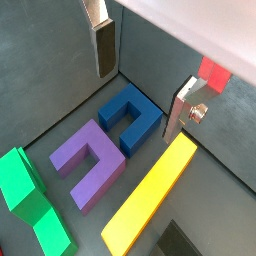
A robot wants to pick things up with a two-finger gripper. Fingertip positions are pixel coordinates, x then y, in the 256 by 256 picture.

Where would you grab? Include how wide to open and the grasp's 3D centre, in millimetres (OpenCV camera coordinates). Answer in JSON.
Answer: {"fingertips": [[130, 122], [160, 135]], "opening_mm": 68, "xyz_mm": [44, 0, 342]}

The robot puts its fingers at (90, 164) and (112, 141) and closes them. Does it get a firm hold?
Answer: Yes

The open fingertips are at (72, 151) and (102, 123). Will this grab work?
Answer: No

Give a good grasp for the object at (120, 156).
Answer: [[85, 167], [113, 134]]

